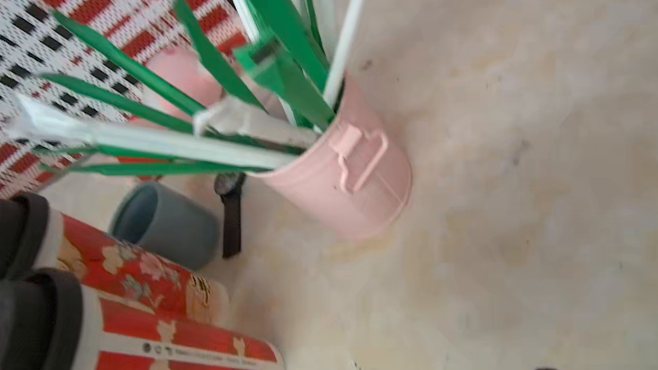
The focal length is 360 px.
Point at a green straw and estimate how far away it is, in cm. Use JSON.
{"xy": [170, 95], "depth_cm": 22.0}
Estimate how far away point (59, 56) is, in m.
0.539
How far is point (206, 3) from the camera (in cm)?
52.2
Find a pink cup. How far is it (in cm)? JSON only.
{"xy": [347, 181], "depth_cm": 23.3}
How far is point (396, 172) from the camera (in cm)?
27.2
